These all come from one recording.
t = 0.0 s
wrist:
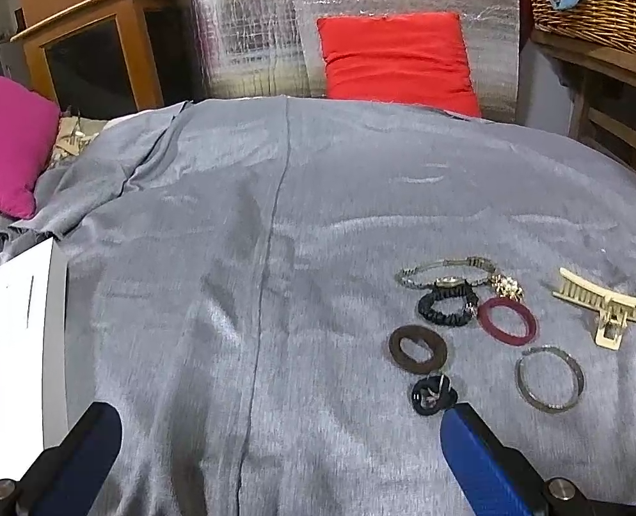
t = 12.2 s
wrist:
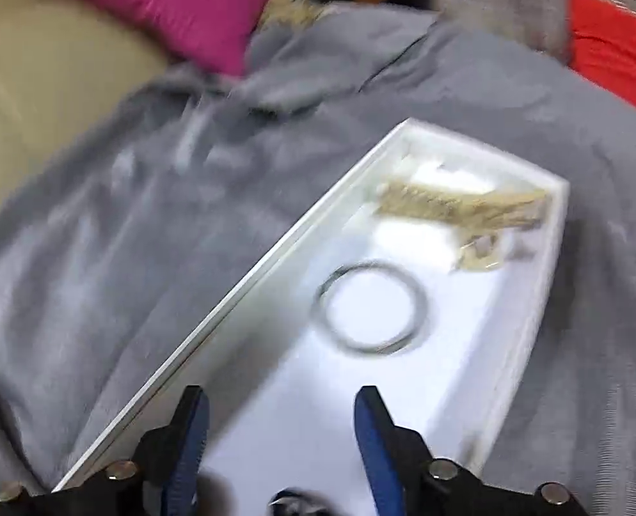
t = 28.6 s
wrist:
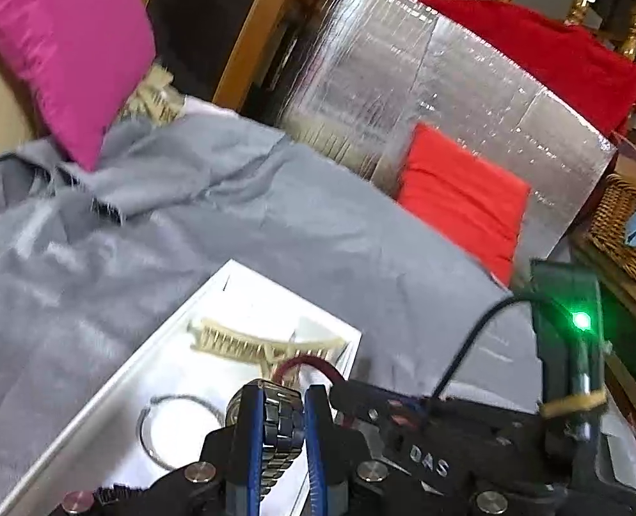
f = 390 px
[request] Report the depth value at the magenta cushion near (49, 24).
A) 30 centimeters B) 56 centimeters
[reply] A
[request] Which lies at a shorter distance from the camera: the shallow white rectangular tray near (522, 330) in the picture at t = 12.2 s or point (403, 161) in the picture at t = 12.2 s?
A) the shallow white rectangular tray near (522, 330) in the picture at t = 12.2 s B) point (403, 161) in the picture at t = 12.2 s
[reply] A
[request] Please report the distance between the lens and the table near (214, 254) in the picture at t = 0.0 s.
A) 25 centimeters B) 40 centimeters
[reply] B
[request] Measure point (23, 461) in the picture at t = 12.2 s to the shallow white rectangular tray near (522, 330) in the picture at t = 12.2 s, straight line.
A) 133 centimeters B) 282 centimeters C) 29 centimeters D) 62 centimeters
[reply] C
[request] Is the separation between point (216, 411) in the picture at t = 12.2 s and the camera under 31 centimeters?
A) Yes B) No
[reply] A
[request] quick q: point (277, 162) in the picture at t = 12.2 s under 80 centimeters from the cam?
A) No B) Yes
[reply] B
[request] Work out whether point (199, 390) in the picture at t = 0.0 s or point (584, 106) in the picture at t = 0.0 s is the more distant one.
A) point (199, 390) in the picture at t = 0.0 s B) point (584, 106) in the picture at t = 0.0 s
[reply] B
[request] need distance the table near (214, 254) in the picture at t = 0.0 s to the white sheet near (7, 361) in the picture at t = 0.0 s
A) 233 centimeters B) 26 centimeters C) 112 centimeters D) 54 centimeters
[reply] B
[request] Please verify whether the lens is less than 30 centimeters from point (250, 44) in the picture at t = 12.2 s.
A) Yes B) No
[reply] B
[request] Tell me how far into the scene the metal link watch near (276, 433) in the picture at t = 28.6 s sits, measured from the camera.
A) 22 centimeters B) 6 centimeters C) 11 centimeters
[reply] C
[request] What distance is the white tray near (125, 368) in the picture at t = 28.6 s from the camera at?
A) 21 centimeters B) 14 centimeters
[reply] A
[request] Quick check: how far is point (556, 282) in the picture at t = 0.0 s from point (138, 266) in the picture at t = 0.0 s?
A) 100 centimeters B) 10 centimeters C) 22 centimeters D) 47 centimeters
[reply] D
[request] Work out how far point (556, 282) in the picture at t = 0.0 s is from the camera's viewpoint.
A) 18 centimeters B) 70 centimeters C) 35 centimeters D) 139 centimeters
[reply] C
